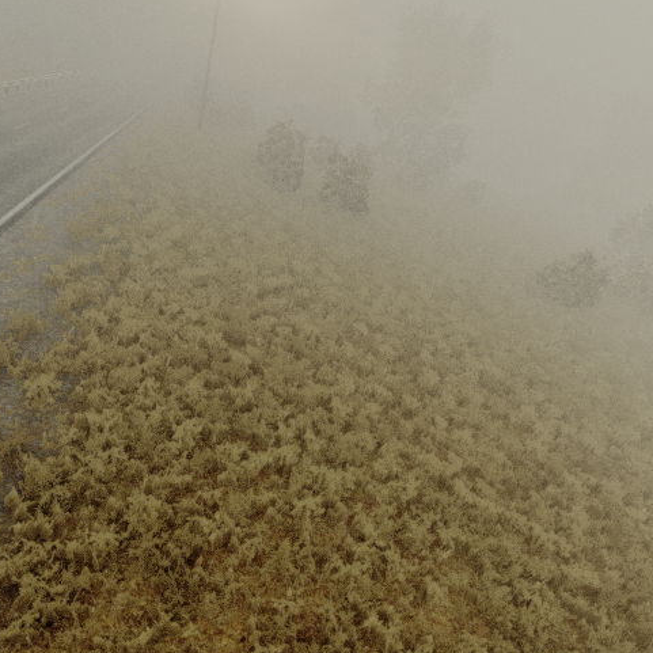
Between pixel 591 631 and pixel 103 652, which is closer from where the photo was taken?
pixel 103 652

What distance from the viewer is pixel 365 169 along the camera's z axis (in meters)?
25.2

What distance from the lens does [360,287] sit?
16.5 metres

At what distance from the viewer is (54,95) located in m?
32.8

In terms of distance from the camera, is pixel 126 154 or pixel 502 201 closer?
pixel 126 154

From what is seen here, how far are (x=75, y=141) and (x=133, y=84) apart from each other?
114 ft

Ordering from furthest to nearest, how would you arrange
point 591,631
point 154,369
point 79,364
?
point 154,369 → point 79,364 → point 591,631

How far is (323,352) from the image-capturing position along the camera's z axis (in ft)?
38.4

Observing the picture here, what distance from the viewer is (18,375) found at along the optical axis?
8212 mm

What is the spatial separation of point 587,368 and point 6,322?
17.2 meters

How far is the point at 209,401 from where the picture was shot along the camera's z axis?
8.83 metres

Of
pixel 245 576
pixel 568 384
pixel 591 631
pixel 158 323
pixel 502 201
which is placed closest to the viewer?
pixel 245 576

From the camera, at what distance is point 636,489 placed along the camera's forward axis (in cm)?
1004

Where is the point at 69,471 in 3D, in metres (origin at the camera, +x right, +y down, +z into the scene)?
(-4.12, 2.33, 6.79)

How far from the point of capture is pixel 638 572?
7927 mm

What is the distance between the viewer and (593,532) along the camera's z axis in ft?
29.7

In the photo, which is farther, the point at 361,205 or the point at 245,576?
the point at 361,205

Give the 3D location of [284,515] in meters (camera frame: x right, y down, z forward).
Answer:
(-0.74, 3.32, 7.50)

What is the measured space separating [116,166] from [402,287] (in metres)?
15.9

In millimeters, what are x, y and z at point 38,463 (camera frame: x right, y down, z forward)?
(-4345, 2073, 6379)
